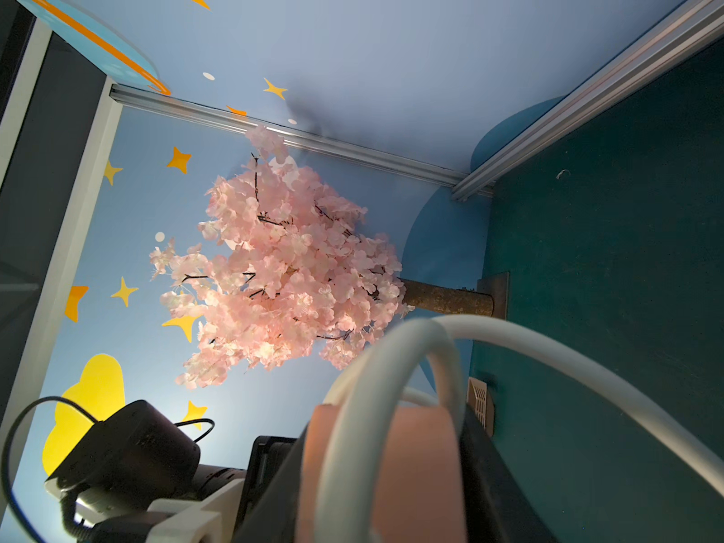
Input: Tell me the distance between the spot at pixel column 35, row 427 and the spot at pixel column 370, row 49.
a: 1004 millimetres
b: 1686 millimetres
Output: a
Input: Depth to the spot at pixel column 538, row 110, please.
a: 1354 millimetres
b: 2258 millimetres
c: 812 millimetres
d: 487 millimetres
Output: d
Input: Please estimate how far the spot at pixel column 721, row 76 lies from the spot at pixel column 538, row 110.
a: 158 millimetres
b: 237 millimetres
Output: b
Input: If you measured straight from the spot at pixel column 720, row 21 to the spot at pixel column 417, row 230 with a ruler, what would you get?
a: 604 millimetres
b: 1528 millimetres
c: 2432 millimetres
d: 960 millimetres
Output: a
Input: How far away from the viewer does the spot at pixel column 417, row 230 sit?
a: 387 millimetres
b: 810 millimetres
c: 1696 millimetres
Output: b
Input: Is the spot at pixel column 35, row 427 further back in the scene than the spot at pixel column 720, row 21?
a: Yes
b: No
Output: a
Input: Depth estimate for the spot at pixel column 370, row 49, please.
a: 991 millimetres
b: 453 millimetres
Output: b
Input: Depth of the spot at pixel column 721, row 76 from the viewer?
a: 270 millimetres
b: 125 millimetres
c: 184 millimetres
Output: a
